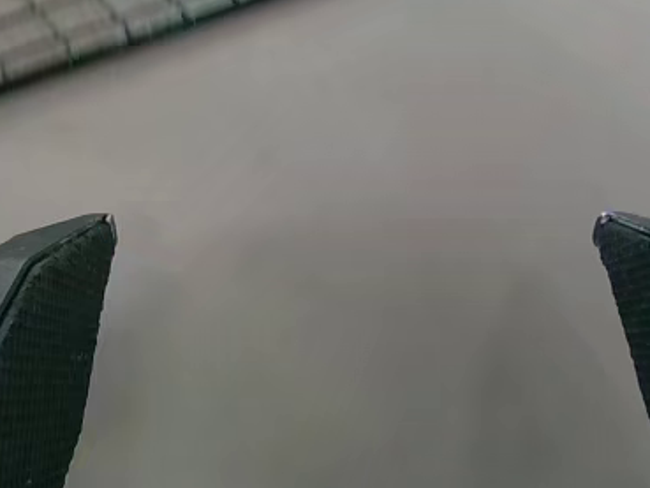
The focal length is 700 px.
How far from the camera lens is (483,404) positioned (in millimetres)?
96

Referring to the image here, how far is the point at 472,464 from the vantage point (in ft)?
0.300

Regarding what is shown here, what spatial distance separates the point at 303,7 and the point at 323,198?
5.5 centimetres

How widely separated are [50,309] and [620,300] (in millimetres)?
72

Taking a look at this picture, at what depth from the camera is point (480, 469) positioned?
9.1 centimetres

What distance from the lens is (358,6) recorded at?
15.6cm

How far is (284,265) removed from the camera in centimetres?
11.2

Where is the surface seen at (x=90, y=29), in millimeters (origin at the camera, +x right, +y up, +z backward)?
(-48, 44, -139)

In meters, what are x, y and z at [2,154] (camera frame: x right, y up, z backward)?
(-0.057, 0.016, -0.121)

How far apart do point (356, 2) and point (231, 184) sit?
0.200 feet

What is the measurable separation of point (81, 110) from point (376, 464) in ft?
0.275

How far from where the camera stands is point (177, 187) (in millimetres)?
120

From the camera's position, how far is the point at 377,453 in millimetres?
93

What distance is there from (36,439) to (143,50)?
0.091 meters

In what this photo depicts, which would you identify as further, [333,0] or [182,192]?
[333,0]

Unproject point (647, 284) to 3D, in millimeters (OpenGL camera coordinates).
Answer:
(40, -5, -90)

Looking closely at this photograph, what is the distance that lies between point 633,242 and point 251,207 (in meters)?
0.060

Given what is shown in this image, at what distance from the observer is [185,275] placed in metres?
0.107

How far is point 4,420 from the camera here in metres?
0.067
